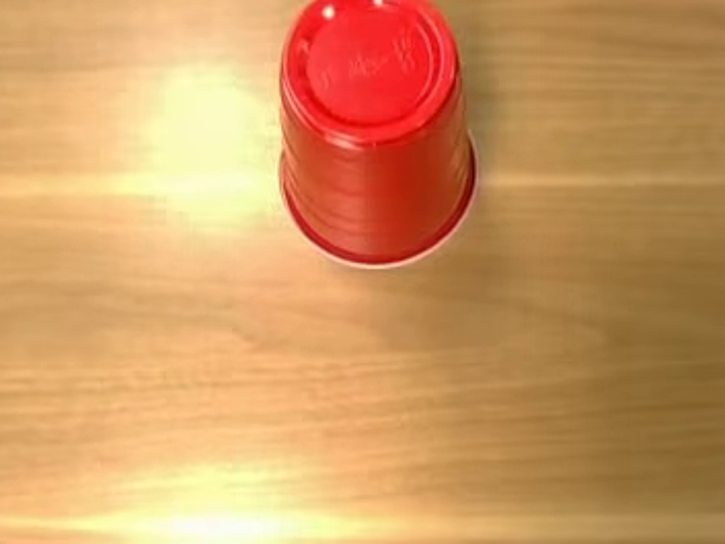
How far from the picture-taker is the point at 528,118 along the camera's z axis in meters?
0.40

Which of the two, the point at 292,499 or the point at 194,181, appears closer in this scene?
the point at 292,499

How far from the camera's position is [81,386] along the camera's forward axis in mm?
378

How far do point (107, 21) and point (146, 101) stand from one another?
0.159 feet

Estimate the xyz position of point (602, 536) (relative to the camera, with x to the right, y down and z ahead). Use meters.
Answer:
(0.109, 0.120, 0.353)

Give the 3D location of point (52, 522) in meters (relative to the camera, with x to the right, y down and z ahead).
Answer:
(-0.143, 0.116, 0.364)

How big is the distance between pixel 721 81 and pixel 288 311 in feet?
0.79

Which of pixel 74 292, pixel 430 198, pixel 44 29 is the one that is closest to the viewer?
pixel 430 198

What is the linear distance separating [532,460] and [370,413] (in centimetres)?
7.7

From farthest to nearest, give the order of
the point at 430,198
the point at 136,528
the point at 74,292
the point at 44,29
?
the point at 44,29 → the point at 74,292 → the point at 136,528 → the point at 430,198

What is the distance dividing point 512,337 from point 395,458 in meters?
0.08

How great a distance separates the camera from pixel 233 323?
0.38 metres

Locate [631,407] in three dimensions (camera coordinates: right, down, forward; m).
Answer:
(0.124, 0.063, 0.365)

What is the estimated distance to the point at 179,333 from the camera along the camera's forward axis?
1.251ft

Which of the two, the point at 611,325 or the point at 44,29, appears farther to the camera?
the point at 44,29

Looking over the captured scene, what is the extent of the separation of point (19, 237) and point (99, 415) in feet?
0.32

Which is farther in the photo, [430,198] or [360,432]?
[360,432]

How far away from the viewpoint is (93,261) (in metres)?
0.39

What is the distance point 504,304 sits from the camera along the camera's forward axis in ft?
1.24

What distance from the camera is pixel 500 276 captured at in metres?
0.38

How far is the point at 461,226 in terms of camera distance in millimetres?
387

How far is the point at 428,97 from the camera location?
11.26 inches

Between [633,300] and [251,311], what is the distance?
180mm
